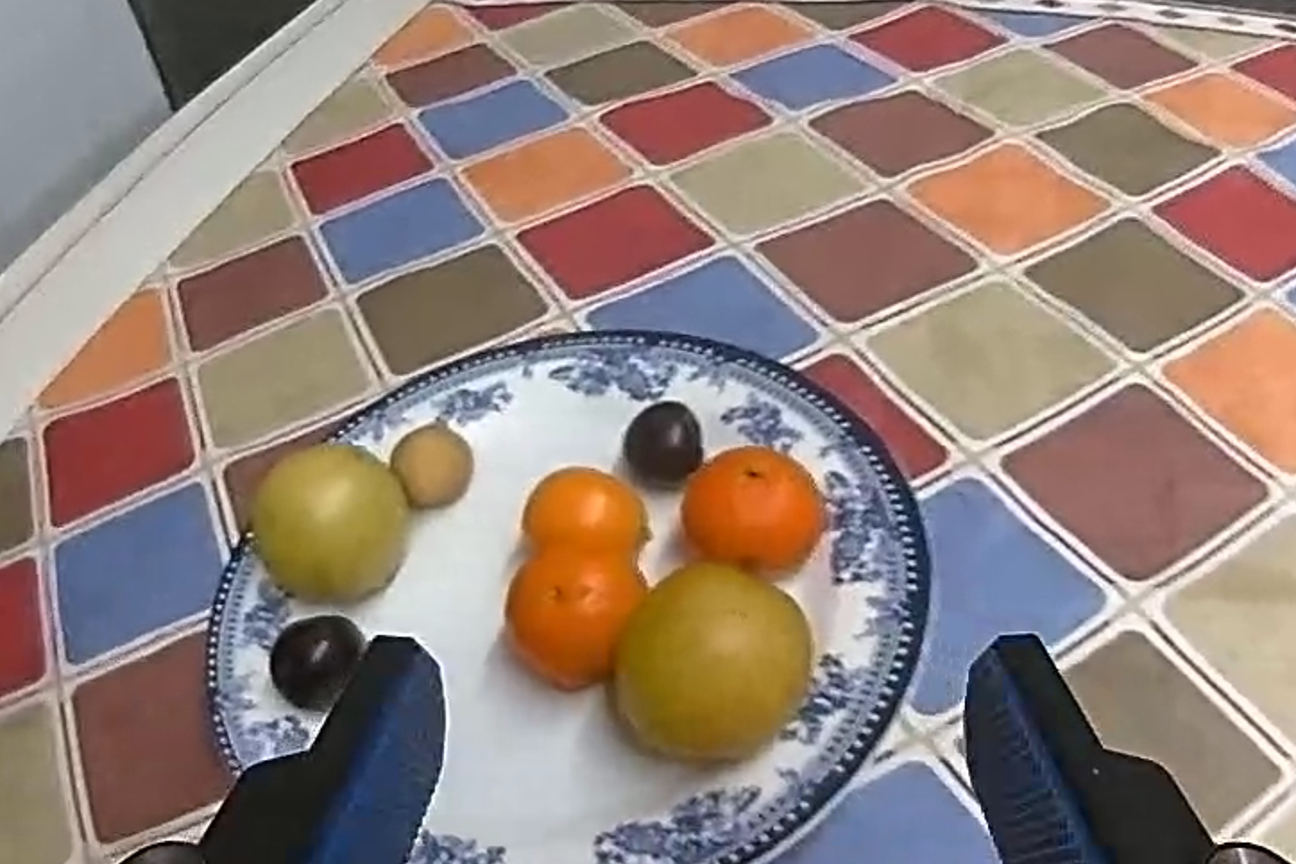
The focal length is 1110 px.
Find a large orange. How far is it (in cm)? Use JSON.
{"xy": [752, 505], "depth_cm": 30.7}
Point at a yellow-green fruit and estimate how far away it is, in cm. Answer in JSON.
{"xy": [722, 650], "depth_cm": 25.6}
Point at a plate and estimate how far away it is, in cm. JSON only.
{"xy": [554, 829], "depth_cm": 26.2}
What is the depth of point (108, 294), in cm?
49.3
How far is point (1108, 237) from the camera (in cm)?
43.6
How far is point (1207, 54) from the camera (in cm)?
55.6
